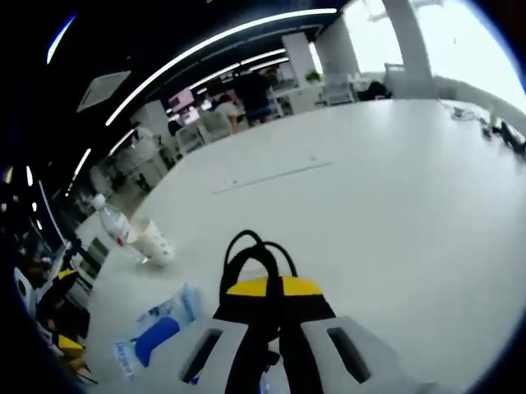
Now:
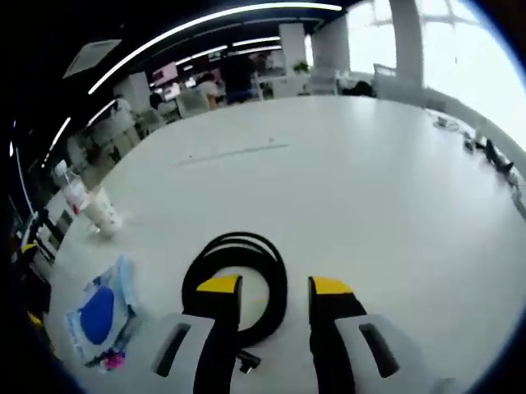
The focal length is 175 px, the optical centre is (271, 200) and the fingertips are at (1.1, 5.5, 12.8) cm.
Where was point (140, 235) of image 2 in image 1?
[198, 264]
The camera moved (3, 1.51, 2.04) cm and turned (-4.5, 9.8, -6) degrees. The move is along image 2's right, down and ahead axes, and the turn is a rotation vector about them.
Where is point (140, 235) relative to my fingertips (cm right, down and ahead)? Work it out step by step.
Same point in image 1: (198, 264)
Lens distortion: too large to triangulate
Depth ≈ 21.4 cm
Right of the camera ≈ -20.4 cm
Down from the camera ≈ 5.5 cm
From the fingertips = (right, down, depth) − fingertips = (-20.4, 5.5, 21.4) − (1.1, 5.5, 12.8) = (-21.5, 0.0, 8.6) cm
Is that point where the fingertips would close? no
